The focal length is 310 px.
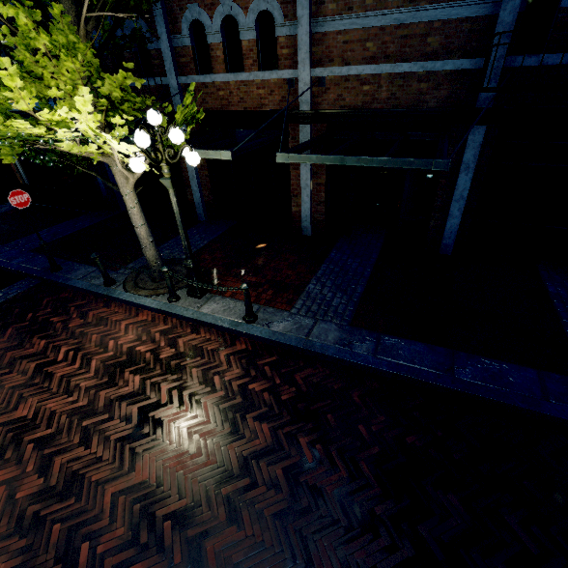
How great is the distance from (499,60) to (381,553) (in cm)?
830

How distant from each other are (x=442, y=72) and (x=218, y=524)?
8817 millimetres

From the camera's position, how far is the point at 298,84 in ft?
25.6

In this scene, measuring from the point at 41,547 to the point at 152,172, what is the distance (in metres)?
10.8

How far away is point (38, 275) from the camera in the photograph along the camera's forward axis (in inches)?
329

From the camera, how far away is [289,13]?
7141 mm

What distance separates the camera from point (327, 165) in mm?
8646

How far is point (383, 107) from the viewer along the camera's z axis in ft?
23.9

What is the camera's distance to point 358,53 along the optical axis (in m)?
6.97

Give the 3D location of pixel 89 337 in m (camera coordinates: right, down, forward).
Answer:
(-3.94, 1.10, 6.36)

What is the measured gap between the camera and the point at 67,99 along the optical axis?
188 inches

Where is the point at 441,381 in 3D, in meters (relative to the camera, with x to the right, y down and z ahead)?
(2.48, 1.53, 4.75)

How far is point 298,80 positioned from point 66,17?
4.88m

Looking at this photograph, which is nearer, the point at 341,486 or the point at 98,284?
the point at 341,486

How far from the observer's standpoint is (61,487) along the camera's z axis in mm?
3942

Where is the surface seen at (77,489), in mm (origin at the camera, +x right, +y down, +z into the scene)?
(-2588, 2586, 3910)

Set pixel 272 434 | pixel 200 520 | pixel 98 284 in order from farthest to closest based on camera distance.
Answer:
pixel 98 284
pixel 272 434
pixel 200 520

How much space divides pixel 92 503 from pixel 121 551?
2.41ft

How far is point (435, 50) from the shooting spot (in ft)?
21.0

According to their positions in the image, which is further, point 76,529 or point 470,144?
point 470,144

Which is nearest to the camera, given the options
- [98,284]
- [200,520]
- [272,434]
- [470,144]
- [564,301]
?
[200,520]

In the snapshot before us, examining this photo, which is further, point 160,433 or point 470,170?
point 470,170

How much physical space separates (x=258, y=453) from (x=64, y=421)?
3053 millimetres
